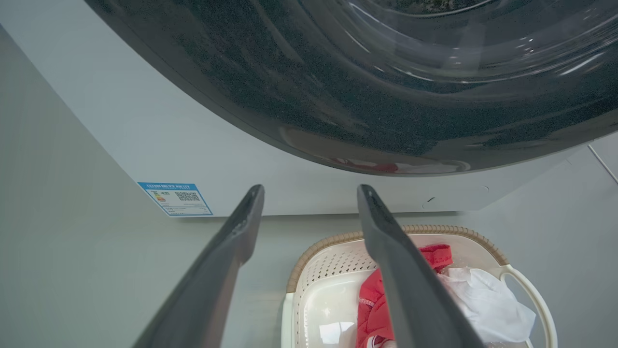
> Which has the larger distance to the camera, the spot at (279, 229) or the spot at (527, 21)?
spot at (279, 229)
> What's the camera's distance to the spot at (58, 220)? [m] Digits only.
0.362
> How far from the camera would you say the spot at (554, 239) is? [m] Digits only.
0.563
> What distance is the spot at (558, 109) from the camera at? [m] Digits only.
0.205
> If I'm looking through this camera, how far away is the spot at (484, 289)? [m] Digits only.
0.306
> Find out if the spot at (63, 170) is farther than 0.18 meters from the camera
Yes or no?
Yes.
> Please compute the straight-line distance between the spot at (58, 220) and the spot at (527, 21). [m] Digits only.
0.644
